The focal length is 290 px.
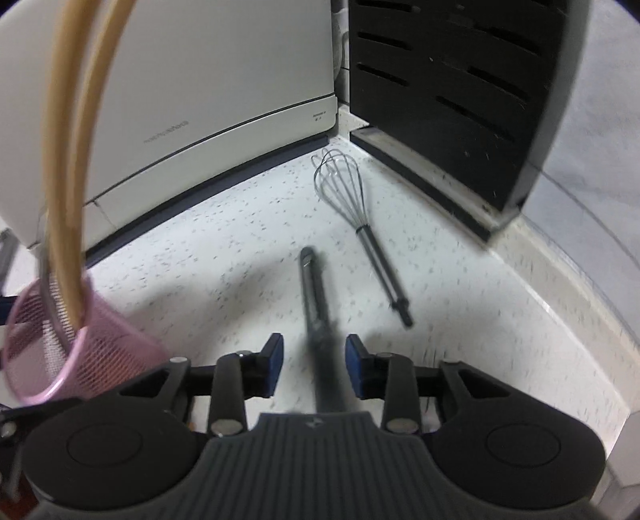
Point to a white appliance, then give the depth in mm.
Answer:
(192, 79), 199 mm

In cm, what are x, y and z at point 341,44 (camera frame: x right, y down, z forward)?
(2.8, -23.8, 25.1)

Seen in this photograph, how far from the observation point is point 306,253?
0.238 m

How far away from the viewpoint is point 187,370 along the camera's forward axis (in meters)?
0.084

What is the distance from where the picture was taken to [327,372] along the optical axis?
0.187 m

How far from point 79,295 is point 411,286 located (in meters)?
0.209

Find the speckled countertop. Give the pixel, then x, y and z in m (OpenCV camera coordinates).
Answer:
[223,240], at (-0.081, -0.026, 0.258)

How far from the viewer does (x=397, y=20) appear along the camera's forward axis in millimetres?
139

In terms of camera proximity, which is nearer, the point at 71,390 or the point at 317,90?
the point at 71,390

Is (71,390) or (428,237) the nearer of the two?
(71,390)

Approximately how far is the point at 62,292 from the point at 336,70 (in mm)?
320

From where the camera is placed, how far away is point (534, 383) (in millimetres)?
162

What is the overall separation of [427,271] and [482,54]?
0.163 m

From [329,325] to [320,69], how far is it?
0.251 m

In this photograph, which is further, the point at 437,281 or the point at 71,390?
the point at 437,281

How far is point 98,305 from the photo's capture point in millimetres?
125

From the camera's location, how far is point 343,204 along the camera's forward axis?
0.894 feet

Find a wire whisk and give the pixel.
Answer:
(351, 204)

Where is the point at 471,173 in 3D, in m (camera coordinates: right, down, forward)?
(0.102, -0.063, 0.169)

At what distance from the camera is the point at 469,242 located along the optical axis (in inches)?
9.37

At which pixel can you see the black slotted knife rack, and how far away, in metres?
(447, 92), 0.148 metres
